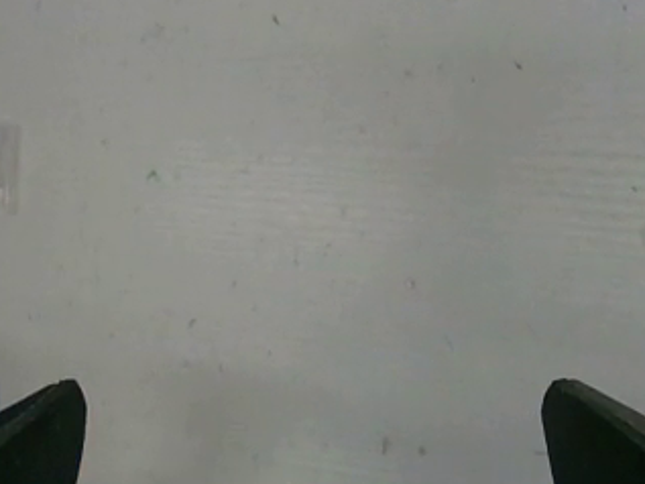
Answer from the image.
Point (x=501, y=145) has a depth from the camera of 12.2 in.
Point (x=86, y=379) has a depth from the camera of 14.7 in.
Point (x=237, y=3) has a depth from the camera of 14.1 in.
Point (x=80, y=222) has a depth from the camera of 15.0 in.
Point (x=23, y=186) has a depth from the camera of 15.6 in.
Point (x=530, y=33) has a depth from the camera of 12.1 in.
In the real scene, point (x=395, y=440) and point (x=86, y=379) are separated by 6.0 in, point to point.
